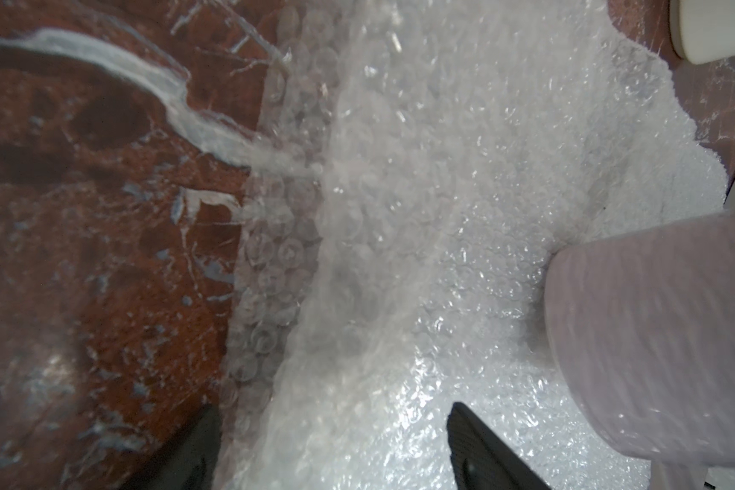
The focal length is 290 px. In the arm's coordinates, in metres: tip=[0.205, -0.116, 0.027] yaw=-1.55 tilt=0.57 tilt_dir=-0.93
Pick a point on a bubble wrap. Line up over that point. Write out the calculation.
Bubble wrap: at (503, 141)
Spot straight below the gripper: (310, 387)
Offset right in the picture ≈ 0.101 m
Offset up in the picture ≈ 0.093 m
Picture right, in the arm's axes = (cos(yaw), sin(yaw)) = (cos(-1.55), sin(-1.55)) = (0.021, -1.000)
Picture up, in the arm's axes = (-sin(yaw), cos(yaw)) = (1.000, 0.021)
Move = offset right × picture right + offset up × picture up = 0.101 × (0.021, -1.000) + 0.093 × (1.000, 0.021) = (0.095, -0.099) m
Target = tip + move = (0.205, -0.116) + (0.095, -0.099) = (0.300, -0.215) m
Distance to move = √(0.095² + (-0.099)²) = 0.137 m
Lined up before the move (within 0.02 m)? 0.137 ≥ 0.02, so no
